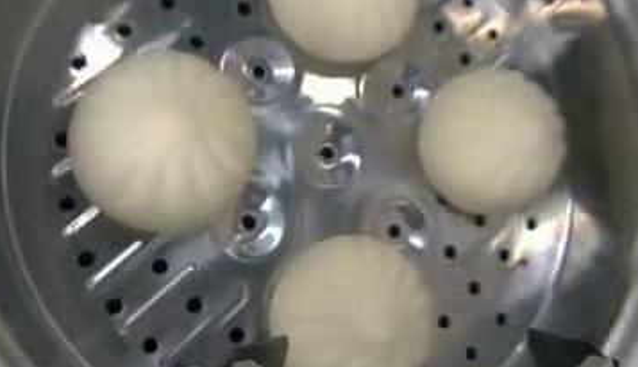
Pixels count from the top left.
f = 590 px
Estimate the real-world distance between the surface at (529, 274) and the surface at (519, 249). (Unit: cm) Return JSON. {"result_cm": 1.4}
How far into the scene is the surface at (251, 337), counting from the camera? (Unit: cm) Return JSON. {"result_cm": 26.9}
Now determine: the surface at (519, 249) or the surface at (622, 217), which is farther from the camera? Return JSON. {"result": "surface at (519, 249)"}
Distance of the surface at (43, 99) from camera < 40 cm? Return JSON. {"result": true}
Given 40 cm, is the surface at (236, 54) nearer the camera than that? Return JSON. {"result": true}
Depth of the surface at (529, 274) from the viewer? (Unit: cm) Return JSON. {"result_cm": 29.8}
